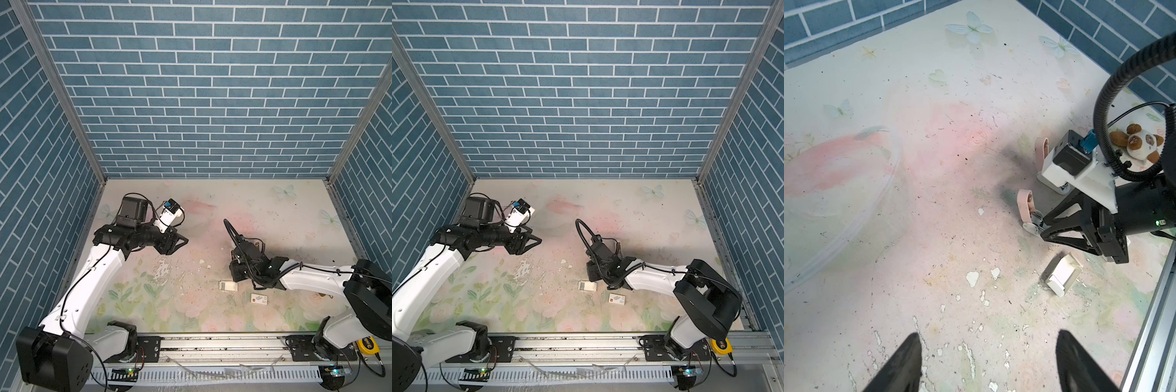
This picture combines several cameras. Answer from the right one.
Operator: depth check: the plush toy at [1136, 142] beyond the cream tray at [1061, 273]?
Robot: yes
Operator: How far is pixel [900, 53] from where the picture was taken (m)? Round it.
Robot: 0.48 metres
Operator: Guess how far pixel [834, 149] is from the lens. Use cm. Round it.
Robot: 36 centimetres
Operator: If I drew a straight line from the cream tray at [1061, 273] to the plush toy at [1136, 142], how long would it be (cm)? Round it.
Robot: 32 centimetres
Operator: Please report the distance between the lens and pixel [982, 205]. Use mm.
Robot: 362 millimetres
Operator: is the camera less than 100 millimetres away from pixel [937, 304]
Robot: no
